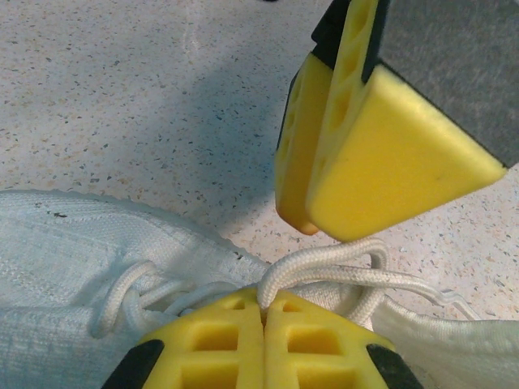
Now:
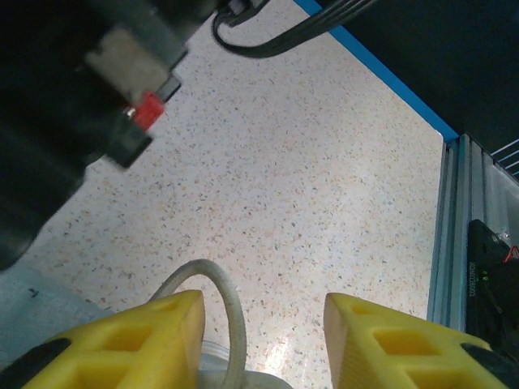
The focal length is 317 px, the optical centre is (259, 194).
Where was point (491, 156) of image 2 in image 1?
out of view
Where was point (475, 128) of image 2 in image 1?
out of view
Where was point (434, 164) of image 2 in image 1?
out of view
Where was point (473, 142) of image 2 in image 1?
out of view
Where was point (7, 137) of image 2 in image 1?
on the gripper
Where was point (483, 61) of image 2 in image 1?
out of view
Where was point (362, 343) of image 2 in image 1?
on the gripper
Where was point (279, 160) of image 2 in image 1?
hidden
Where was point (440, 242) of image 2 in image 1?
out of view
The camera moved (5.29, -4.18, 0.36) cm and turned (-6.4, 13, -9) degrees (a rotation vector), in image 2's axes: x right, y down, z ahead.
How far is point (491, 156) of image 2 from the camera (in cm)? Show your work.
In image 1: out of view, so can't triangulate
Depth ≈ 55.2 cm
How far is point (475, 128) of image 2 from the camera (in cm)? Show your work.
In image 1: out of view, so can't triangulate
Depth ≈ 53.6 cm
